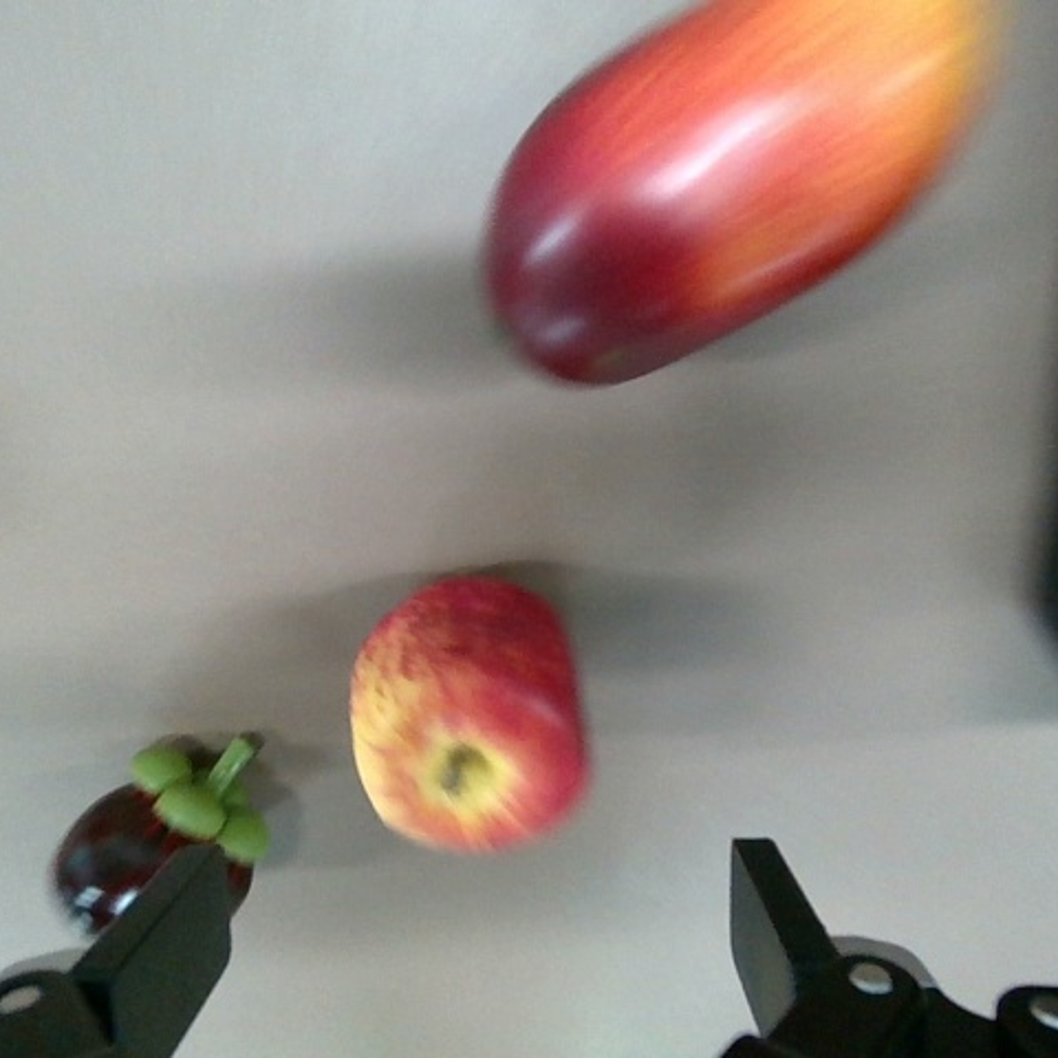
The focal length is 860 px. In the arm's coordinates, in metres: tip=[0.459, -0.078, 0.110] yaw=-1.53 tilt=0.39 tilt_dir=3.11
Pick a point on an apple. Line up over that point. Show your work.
Apple: pixel (466, 693)
Where the gripper would land: (504, 657)
Offset right in the picture: about -0.009 m
Offset up in the picture: about -0.005 m
Picture right, in the arm's axes = (cos(yaw), sin(yaw)) = (cos(-1.53), sin(-1.53)) = (0.041, -0.999)
Picture up, in the arm's axes = (-sin(yaw), cos(yaw)) = (0.999, 0.041)
Move = offset right * picture right + offset up * picture up = -0.009 * (0.041, -0.999) + (-0.005) * (0.999, 0.041) = (-0.005, 0.009) m
Target = tip + move = (0.459, -0.078) + (-0.005, 0.009) = (0.454, -0.069) m
Distance to move = sqrt((-0.005)^2 + 0.009^2) = 0.010 m
Lined up already (within 0.02 m)? 0.010 < 0.02, so yes
